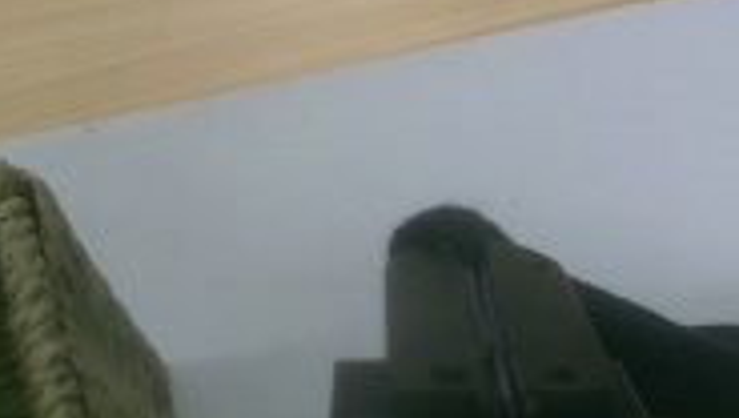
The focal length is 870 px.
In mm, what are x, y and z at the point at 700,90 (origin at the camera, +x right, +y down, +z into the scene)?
(116, -41, 305)

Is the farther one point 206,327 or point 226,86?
point 226,86

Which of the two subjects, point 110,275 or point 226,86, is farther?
point 226,86

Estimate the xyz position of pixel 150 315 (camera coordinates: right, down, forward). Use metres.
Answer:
(-0.062, 0.031, 0.249)

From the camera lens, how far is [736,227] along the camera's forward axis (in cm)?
28.3

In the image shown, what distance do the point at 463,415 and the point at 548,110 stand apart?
22.7 centimetres

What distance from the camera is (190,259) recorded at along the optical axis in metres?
0.258

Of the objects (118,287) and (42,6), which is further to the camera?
(42,6)

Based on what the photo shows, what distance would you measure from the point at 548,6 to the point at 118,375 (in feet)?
0.790

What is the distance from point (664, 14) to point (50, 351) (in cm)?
26.4

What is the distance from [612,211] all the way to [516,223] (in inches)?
1.30

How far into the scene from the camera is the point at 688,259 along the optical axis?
276 mm

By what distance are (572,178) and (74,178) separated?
0.156m

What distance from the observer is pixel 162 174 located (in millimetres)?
269

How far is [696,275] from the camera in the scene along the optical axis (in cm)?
27.4

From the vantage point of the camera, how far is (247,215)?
0.874 feet

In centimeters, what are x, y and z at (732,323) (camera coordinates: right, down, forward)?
(11.2, 3.6, 26.5)

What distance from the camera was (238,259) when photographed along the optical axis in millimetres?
260

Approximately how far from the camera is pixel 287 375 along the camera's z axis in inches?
9.66

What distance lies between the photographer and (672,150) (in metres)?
0.293

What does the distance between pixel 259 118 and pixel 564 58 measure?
4.25 inches
